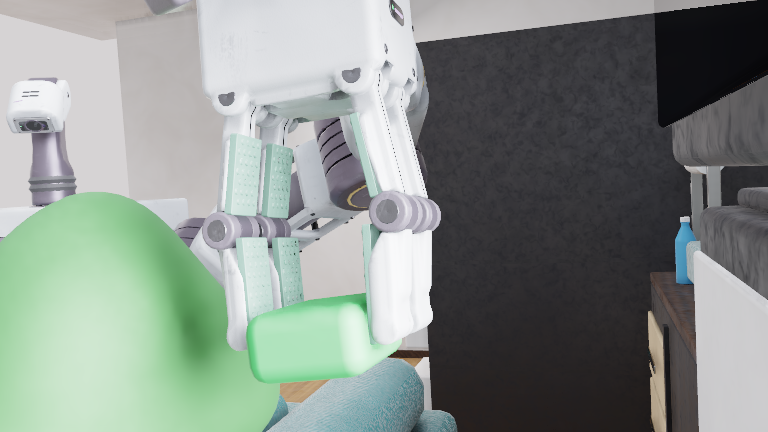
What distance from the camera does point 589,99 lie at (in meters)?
2.764

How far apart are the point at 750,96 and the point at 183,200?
2.642 ft

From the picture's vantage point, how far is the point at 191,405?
12.80 inches

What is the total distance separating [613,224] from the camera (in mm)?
2770

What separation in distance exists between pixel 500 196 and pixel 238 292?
2710 millimetres

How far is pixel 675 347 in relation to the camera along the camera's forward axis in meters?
1.900

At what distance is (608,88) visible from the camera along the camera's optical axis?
2738mm

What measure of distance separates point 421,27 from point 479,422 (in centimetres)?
309.2

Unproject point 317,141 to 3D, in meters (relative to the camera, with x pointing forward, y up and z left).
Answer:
(0.672, 0.078, 0.069)

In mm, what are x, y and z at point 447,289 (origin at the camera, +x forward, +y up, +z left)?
(3011, -343, -296)

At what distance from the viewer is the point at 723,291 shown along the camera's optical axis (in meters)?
0.831

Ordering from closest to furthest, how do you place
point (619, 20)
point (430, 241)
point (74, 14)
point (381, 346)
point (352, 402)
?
point (381, 346) < point (430, 241) < point (352, 402) < point (619, 20) < point (74, 14)

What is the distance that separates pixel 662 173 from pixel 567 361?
35.90 inches

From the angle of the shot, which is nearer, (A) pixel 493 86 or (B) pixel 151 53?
(A) pixel 493 86

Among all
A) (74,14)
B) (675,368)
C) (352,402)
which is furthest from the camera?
(74,14)

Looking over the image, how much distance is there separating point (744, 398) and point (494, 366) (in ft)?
7.502

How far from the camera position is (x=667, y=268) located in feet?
8.917

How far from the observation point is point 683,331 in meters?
1.715

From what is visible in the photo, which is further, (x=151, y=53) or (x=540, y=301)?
(x=151, y=53)

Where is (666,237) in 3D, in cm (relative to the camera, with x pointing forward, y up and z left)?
(271.1, -9.0, -118.7)

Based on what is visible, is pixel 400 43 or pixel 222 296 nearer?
pixel 400 43

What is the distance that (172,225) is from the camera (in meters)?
0.979

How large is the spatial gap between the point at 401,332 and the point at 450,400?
9.634ft
